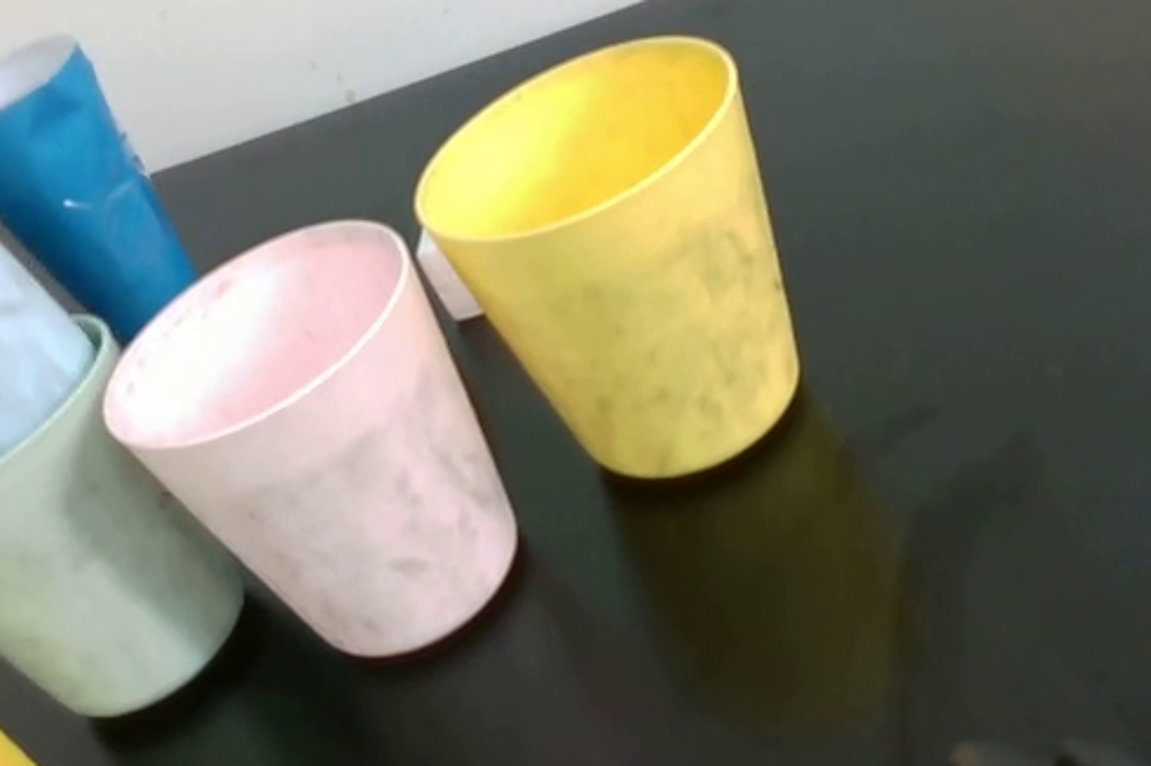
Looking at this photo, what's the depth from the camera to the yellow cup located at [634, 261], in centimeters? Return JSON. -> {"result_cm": 28.5}
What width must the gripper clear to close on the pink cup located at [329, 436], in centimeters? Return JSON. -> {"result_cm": 6.5}
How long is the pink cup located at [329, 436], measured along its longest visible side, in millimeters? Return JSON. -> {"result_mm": 102}
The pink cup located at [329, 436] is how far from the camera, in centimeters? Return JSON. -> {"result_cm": 27.9}
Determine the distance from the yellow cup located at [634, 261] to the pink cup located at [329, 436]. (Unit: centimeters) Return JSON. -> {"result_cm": 7.1}
